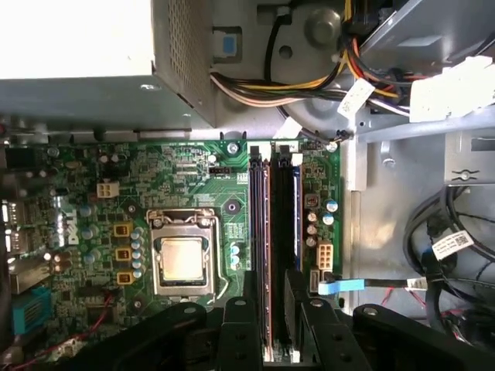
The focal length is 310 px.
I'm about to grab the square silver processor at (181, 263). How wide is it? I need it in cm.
The width across the square silver processor at (181, 263) works out to 3.1 cm.

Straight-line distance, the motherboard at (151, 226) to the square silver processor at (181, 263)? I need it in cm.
Measured point to point, the motherboard at (151, 226) and the square silver processor at (181, 263) are 3.5 cm apart.

